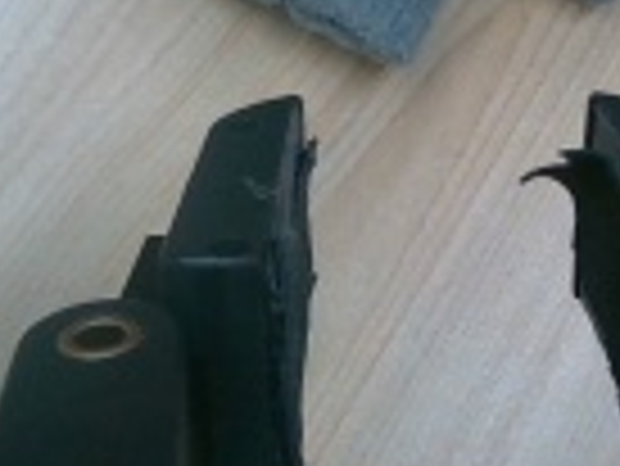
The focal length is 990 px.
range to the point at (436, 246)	17.2 cm
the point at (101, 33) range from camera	17.1 cm
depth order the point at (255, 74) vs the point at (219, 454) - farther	the point at (255, 74)
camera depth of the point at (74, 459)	6.4 cm
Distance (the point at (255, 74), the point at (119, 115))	2.5 cm
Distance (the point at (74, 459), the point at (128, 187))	10.5 cm
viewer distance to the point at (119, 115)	16.8 cm
